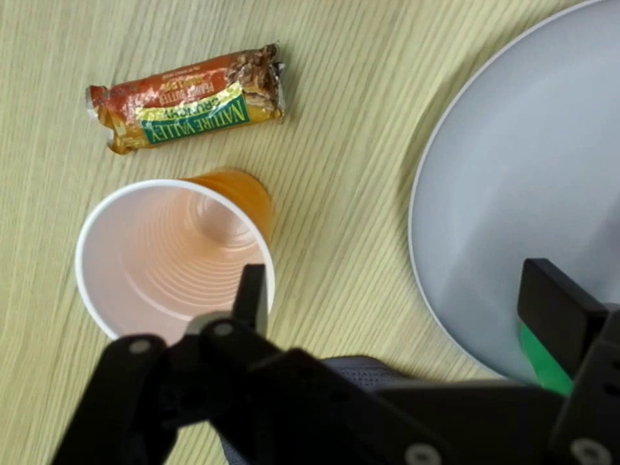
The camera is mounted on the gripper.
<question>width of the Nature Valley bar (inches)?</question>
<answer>1.6 inches</answer>
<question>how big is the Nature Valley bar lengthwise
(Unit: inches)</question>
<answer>4.6 inches</answer>
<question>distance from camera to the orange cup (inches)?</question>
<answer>11.7 inches</answer>
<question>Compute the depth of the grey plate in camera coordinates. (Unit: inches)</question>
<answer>12.2 inches</answer>
